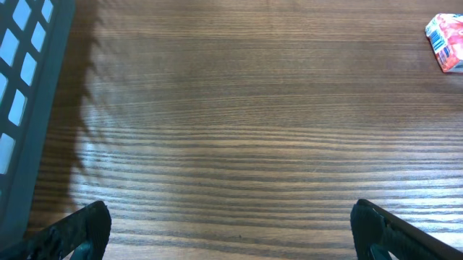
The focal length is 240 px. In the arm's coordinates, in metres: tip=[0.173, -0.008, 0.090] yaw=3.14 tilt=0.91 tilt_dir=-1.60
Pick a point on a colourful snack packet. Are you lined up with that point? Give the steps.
Colourful snack packet: pixel (444, 28)
Where the gripper would land if it went straight down: (225, 229)
Gap right in the picture ≈ 0.256 m
Gap up in the picture ≈ 0.222 m
Picture right, in the arm's axes = (cos(yaw), sin(yaw)) = (cos(3.14), sin(3.14)) = (-1.000, 0.002)
Picture up, in the arm's axes = (-sin(yaw), cos(yaw)) = (-0.002, -1.000)
Move = gap right * picture right + gap up * picture up = 0.256 * (-1.000, 0.002) + 0.222 * (-0.002, -1.000) = (-0.256, -0.221) m
New position = tip + move = (0.173, -0.008) + (-0.256, -0.221) = (-0.083, -0.229) m
Length of the move = sqrt((-0.256)^2 + (-0.221)^2) = 0.338 m
Lined up (within 0.02 m)? 0.338 >= 0.02, so no
